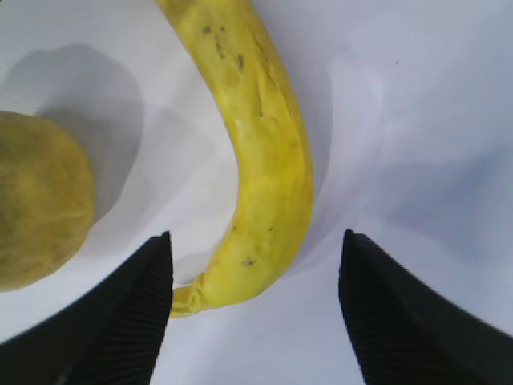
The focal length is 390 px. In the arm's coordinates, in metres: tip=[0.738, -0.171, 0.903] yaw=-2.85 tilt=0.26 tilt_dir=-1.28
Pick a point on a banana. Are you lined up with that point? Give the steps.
Banana: at (227, 40)
Where the gripper would land: (252, 223)
Offset right in the picture ≈ -0.009 m
Offset up in the picture ≈ 0.073 m
Picture right, in the arm's axes = (cos(yaw), sin(yaw)) = (cos(-2.85), sin(-2.85)) = (-0.958, -0.287)
Picture up, in the arm's axes = (-sin(yaw), cos(yaw)) = (0.287, -0.958)
Move = offset right * picture right + offset up * picture up = -0.009 * (-0.958, -0.287) + 0.073 * (0.287, -0.958) = (0.030, -0.067) m
Target = tip + move = (0.738, -0.171) + (0.030, -0.067) = (0.768, -0.238) m
Length of the move = sqrt(0.030^2 + (-0.067)^2) = 0.073 m
Lined up (within 0.02 m)? 0.073 >= 0.02, so no
